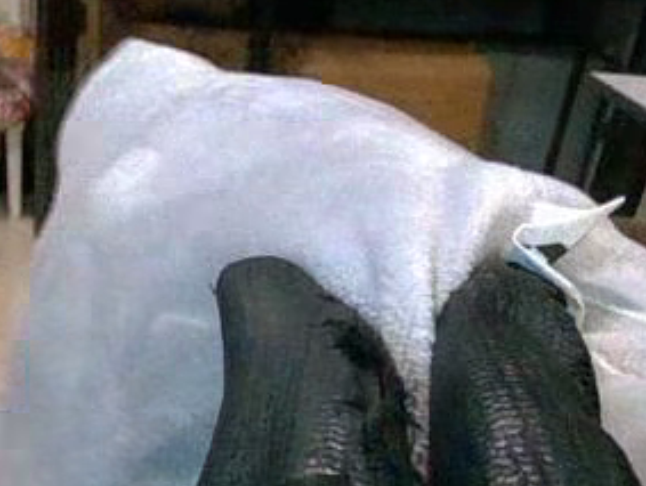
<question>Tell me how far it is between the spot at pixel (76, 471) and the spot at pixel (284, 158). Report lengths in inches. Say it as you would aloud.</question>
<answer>Two inches</answer>
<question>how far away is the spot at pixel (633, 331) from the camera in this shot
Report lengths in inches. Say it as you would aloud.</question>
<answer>Five inches</answer>
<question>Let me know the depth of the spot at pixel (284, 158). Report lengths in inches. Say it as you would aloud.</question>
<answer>Five inches</answer>
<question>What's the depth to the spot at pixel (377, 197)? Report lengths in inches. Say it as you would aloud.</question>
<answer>Four inches</answer>
